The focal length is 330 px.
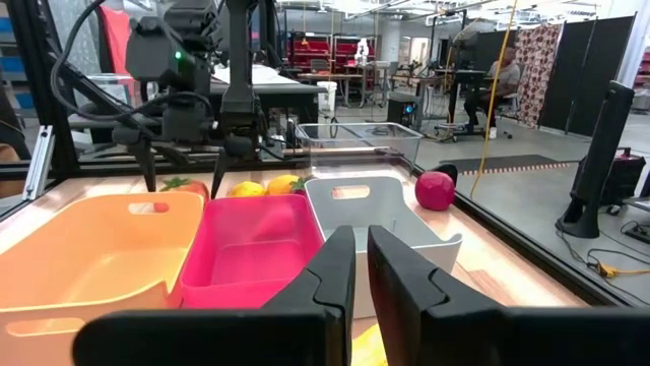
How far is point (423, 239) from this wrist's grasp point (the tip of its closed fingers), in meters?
0.31

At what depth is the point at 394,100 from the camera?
454.1 centimetres

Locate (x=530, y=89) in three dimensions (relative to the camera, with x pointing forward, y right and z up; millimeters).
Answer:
(5694, 3500, 1662)

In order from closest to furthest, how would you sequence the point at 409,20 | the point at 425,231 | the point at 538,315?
the point at 538,315 < the point at 425,231 < the point at 409,20

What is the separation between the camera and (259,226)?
43.7cm

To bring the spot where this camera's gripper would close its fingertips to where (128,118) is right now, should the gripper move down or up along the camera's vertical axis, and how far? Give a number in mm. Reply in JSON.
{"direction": "up", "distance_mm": 107}

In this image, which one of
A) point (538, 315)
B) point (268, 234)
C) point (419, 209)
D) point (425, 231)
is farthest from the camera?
point (419, 209)

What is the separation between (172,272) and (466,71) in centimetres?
478.3

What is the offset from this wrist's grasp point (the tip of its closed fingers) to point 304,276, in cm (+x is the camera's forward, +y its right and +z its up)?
(-3.8, -1.6, -0.1)

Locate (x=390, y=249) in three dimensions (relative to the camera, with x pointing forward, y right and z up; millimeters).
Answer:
(88, 16, -17)

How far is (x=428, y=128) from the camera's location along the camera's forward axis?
15.662ft

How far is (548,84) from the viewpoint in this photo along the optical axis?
5438 mm

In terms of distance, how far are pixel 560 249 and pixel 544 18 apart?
488.8 centimetres

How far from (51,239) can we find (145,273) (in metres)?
0.10

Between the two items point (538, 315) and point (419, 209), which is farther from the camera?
point (419, 209)

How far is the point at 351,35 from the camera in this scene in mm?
4755

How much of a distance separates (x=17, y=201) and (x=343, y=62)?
182.50 inches

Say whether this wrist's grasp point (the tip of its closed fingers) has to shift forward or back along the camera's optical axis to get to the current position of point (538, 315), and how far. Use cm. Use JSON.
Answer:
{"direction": "back", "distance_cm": 7.0}

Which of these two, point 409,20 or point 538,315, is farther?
point 409,20

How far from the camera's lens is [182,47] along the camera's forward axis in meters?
0.41

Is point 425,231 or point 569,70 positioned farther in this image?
point 569,70

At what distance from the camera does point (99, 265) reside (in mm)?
381

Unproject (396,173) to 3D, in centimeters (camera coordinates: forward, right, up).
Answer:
(74.7, 15.2, 2.8)

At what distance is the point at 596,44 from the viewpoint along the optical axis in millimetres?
4779

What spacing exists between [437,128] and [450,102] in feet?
1.60

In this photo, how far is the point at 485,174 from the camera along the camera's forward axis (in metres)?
3.44
